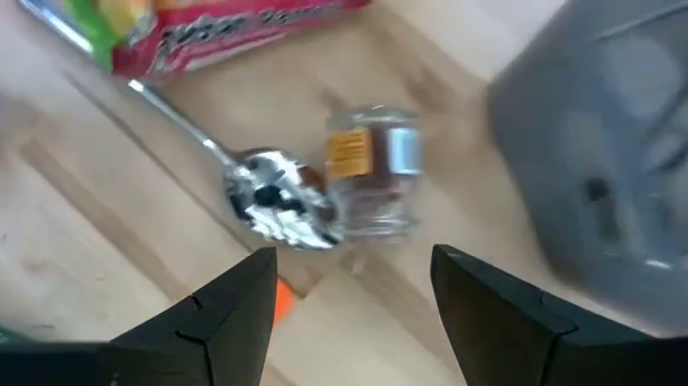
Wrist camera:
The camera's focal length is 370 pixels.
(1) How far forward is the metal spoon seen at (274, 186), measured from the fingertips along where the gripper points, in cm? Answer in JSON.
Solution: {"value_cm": 7.3}
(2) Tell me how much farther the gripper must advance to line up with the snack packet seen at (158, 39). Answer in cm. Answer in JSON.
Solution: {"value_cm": 5.9}
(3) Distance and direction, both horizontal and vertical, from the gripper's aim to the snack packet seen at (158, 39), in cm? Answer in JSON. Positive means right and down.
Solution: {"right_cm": -7.6, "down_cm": -6.5}
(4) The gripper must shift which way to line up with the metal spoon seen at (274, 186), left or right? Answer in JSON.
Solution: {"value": "left"}
